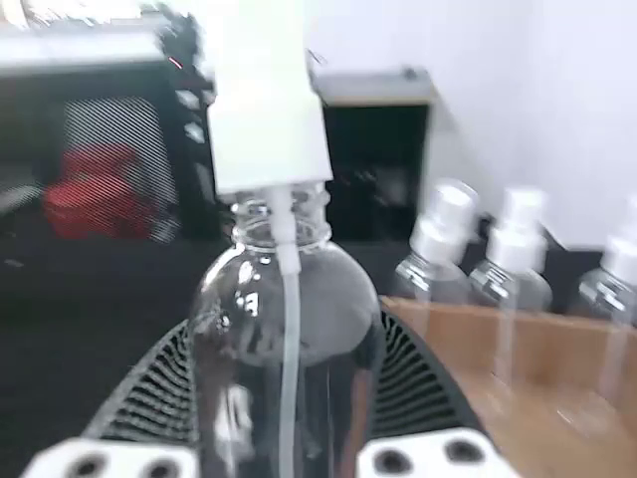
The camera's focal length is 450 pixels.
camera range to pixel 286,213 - 3.9 in
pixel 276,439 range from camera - 4.1 in
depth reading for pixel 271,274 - 3.9 in
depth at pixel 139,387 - 3.7 in
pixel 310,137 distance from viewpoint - 3.8 in
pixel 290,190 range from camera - 3.9 in
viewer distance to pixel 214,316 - 4.0 in
